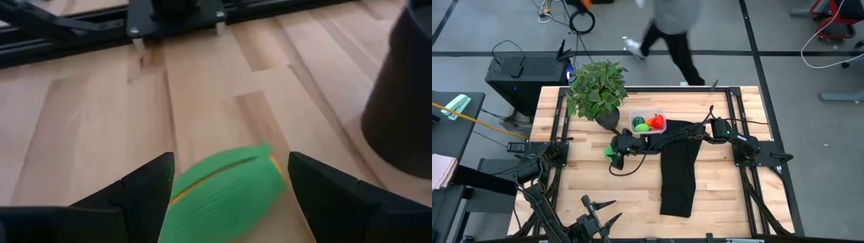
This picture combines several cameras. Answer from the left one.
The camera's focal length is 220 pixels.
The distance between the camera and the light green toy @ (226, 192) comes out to 134mm.
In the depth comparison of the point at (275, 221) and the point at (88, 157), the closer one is the point at (275, 221).
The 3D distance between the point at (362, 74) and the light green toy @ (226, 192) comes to 198mm.
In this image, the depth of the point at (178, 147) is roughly 193mm.
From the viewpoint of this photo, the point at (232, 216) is 135mm away.
